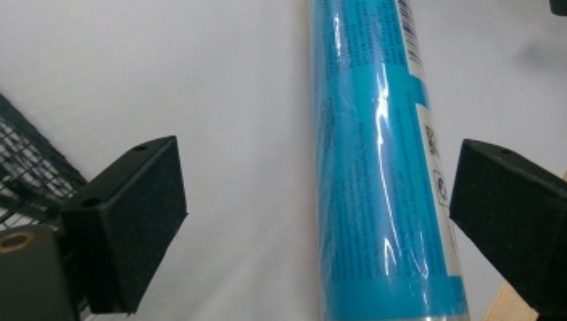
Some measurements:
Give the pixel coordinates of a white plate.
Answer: I can't tell, because I don't see any white plate.
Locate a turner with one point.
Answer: The camera can't see the turner from here.
